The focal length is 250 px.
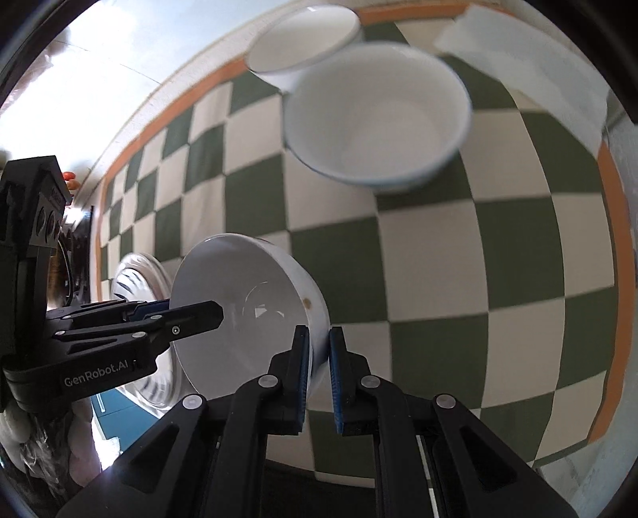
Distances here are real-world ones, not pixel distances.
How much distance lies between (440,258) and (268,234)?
0.138m

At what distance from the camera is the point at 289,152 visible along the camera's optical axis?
20.1 cm

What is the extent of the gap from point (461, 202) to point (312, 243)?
117 mm

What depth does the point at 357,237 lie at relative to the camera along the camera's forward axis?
17.7 cm

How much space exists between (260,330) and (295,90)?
0.547 ft

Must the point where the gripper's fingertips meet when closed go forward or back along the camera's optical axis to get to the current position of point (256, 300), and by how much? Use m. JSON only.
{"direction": "forward", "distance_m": 0.033}

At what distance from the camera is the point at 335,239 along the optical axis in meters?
0.184

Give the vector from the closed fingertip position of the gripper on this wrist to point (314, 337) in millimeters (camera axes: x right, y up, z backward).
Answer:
(-3, 6, 21)

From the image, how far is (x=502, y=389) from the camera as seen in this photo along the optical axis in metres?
0.130

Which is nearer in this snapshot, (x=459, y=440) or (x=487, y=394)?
(x=459, y=440)

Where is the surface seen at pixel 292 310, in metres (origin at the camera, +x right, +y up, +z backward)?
(-0.017, -0.026, -0.155)

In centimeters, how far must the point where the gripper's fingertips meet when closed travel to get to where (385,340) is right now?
6.2

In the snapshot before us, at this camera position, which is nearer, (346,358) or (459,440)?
(459,440)

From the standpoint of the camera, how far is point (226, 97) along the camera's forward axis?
238 millimetres

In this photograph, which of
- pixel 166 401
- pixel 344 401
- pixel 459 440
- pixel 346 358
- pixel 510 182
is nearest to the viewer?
pixel 459 440

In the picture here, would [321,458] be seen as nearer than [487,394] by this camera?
No

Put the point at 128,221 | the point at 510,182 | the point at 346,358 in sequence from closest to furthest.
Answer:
1. the point at 346,358
2. the point at 510,182
3. the point at 128,221

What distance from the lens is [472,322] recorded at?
5.65 inches

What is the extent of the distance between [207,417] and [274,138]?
22.4 cm

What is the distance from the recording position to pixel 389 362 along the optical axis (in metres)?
0.166

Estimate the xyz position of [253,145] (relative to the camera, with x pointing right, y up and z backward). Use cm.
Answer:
(-6.4, 12.3, -21.6)

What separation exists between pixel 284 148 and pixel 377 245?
122 millimetres

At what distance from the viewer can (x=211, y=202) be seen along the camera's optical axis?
237 mm

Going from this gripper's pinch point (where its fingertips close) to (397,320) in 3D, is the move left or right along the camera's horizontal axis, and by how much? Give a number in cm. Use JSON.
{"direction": "right", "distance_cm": 5.4}

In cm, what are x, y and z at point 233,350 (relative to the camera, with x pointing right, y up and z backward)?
(-6.1, -5.8, -16.2)

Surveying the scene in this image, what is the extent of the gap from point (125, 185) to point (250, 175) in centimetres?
34.0

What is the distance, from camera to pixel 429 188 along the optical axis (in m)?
0.156
